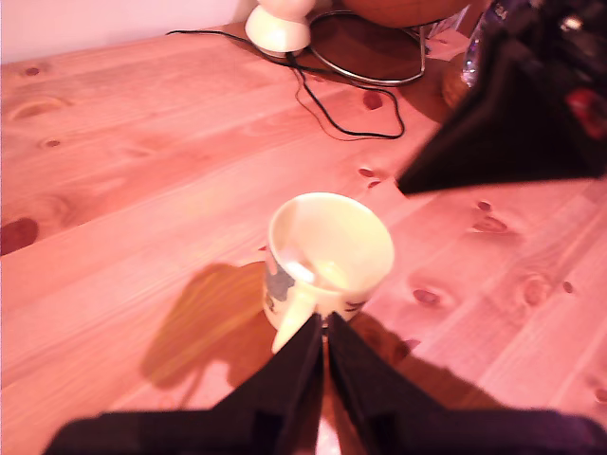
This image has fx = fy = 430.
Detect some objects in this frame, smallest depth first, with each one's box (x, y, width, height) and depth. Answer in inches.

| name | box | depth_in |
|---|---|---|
| white mug | [264, 192, 131, 162] | 13.2 |
| white lamp base | [245, 5, 65, 53] | 20.9 |

